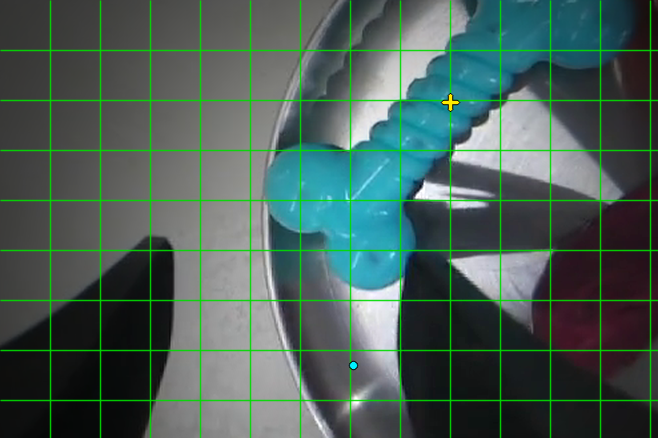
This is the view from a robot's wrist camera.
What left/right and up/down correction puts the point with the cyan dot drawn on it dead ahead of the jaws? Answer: 2.8 centimeters right, then 9.0 centimeters down
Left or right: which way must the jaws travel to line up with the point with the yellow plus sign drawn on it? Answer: Right
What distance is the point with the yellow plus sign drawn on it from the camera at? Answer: 21.4 centimeters
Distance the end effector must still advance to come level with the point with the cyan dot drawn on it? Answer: 9.1 centimeters
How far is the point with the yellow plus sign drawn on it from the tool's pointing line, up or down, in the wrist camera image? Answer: 0.6 centimeters up
